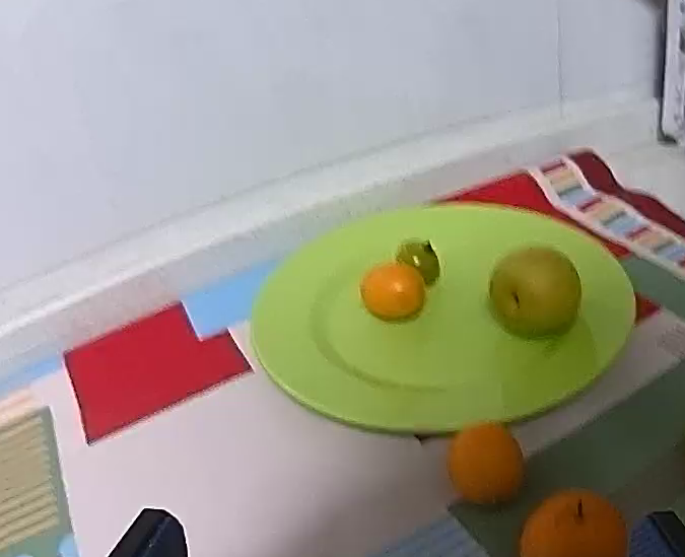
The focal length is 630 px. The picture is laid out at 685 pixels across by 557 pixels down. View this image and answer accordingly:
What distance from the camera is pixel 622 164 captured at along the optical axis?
0.526 meters

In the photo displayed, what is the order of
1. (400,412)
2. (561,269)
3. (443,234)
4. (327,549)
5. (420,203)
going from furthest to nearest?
(420,203), (443,234), (561,269), (400,412), (327,549)

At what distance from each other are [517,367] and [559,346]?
0.027m

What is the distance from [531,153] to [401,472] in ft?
1.063

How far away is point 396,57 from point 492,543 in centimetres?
33.1

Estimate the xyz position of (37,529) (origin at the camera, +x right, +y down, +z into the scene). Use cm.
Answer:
(-15.8, 12.0, 27.0)

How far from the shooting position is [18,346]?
36.6 cm

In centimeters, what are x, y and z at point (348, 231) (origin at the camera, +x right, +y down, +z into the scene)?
(0.4, -3.2, 43.3)

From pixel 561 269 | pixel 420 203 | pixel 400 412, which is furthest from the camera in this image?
pixel 420 203

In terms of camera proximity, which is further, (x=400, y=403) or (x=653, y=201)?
(x=653, y=201)

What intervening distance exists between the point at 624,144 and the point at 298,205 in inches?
12.89

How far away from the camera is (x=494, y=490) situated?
233mm

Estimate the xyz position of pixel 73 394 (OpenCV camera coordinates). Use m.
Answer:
(-0.166, 0.066, 0.353)

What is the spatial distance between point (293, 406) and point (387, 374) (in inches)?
2.03

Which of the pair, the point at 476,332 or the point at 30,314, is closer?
the point at 476,332

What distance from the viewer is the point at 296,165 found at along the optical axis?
0.428 metres

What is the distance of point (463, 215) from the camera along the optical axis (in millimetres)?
433

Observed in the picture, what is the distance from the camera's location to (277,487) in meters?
0.274

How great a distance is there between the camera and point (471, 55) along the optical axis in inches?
17.84

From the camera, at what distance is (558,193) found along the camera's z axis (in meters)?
0.469

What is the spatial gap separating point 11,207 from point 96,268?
0.071 meters

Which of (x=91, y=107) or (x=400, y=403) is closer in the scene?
(x=400, y=403)

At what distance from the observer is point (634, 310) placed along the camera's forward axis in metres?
0.310
